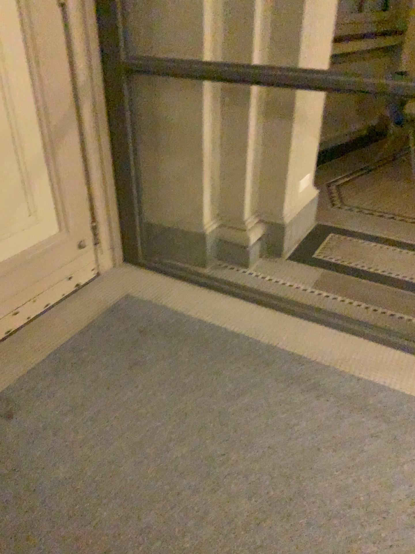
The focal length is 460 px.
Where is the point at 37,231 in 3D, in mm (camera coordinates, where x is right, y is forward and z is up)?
(-830, 2236, 193)

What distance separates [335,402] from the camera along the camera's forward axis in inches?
74.3

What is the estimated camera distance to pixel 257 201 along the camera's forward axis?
2.76 meters

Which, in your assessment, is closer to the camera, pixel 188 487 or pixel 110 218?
pixel 188 487

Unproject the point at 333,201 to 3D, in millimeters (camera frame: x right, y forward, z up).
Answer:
(1036, 3754, 571)

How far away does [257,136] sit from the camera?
2545 millimetres

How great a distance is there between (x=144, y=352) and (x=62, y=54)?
1.43m

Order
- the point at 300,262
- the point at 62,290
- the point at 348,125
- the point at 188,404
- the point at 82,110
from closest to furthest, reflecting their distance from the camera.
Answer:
the point at 188,404
the point at 82,110
the point at 62,290
the point at 300,262
the point at 348,125

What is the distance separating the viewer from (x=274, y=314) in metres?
2.42

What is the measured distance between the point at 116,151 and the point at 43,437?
5.00 feet

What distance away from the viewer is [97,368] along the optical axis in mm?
2062

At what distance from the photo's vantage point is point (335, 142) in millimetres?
4785

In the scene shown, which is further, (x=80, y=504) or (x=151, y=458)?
(x=151, y=458)

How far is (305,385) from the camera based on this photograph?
1.98 m

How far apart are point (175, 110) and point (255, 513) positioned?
1.94 meters

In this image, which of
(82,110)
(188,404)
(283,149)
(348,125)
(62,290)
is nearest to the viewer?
(188,404)

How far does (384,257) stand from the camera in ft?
9.64

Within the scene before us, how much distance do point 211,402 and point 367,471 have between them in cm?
63

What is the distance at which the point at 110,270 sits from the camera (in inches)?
110

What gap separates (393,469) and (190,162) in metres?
1.79

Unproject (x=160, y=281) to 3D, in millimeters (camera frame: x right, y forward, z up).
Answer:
(-274, 2688, -60)

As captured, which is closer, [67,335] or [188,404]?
[188,404]

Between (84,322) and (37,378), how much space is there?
409 millimetres
